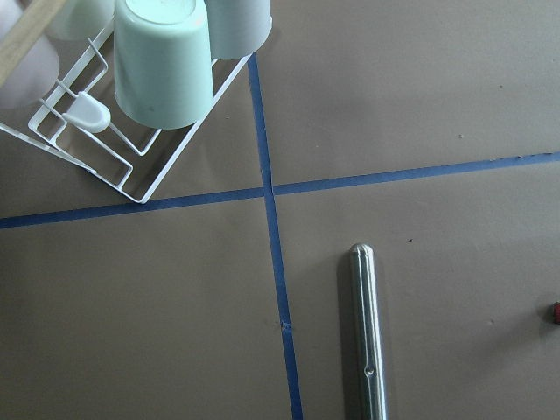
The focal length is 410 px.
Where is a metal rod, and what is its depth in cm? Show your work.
Location: (368, 332)
Edge pixels: (356, 332), (380, 331)
Apparent span = sqrt((380 - 356)^2 + (332 - 331)^2) = 24 px
Physical span ≈ 2.2 cm
Distance = focal length * physical span / apparent span = 410 * 2.2 / 24 = 37.6 cm
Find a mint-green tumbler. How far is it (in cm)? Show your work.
Location: (164, 91)
Edge pixels: (114, 64), (210, 63)
Apparent span = sqrt((210 - 114)^2 + (64 - 63)^2) = 96 px
Physical span ≈ 6.5 cm
Distance = focal length * physical span / apparent span = 410 * 6.5 / 96 = 27.8 cm
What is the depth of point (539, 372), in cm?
40.6
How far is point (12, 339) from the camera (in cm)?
37.8
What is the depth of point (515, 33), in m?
0.435
